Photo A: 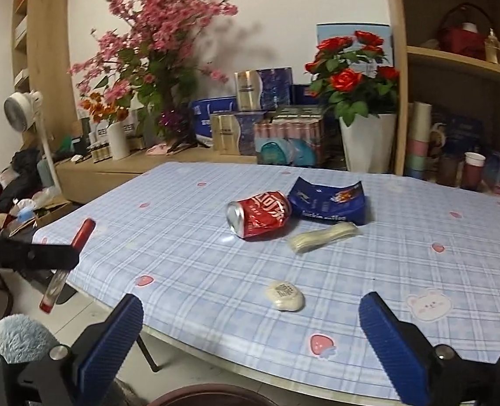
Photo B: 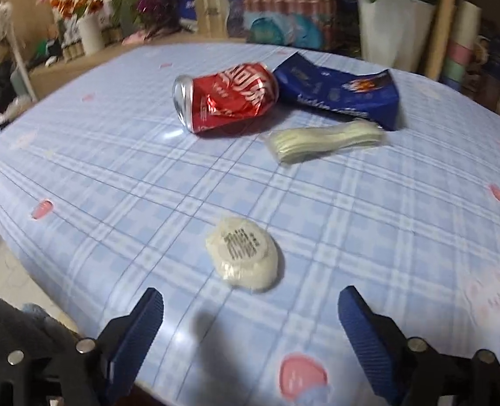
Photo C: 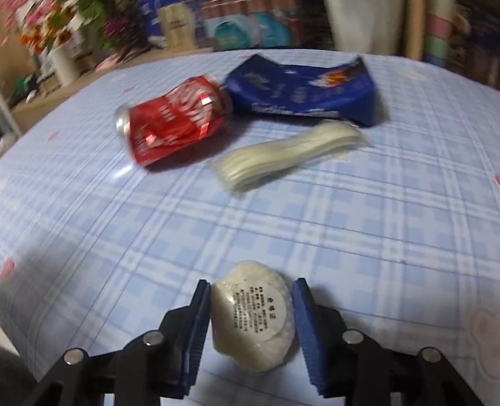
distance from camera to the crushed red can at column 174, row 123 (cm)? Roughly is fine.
22 cm.
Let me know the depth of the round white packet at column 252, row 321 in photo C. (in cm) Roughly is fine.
11 cm.
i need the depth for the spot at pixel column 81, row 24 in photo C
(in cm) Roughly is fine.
79 cm.
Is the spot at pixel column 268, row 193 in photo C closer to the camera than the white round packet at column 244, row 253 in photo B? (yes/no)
No.
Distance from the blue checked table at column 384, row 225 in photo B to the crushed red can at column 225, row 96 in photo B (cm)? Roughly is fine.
18 cm.
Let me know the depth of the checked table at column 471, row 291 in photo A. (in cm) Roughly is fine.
26 cm.
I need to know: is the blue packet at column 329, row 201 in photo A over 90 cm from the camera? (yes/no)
No.
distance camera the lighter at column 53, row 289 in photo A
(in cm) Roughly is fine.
15 cm.
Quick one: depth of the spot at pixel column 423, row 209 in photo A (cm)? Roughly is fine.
49 cm.
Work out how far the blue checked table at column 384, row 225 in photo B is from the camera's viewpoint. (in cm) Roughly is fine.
18 cm.
